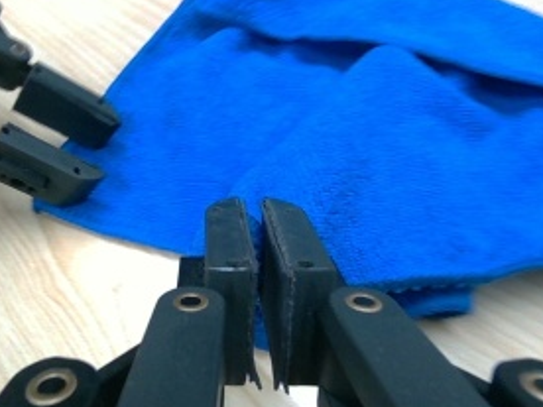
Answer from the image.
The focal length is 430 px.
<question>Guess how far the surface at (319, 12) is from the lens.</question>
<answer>0.222 meters.</answer>
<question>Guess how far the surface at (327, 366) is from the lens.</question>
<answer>0.073 meters.</answer>
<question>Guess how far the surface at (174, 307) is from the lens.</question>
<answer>0.067 meters.</answer>
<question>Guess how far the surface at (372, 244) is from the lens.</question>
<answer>0.135 meters.</answer>
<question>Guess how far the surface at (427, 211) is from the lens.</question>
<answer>0.147 meters.</answer>
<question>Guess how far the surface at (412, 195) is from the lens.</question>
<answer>0.152 meters.</answer>
